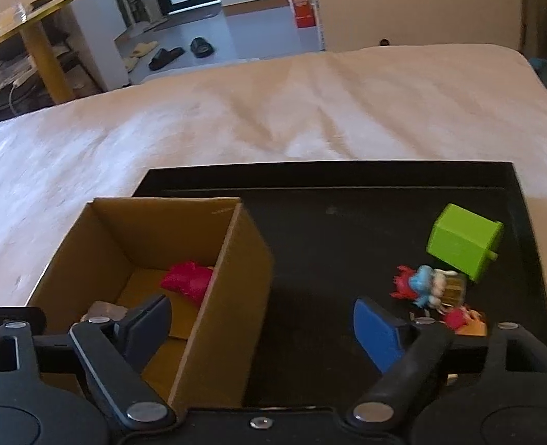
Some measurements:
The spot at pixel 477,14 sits 4 feet from the camera.
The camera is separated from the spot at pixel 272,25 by 7 feet.
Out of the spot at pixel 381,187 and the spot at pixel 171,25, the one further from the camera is the spot at pixel 171,25.
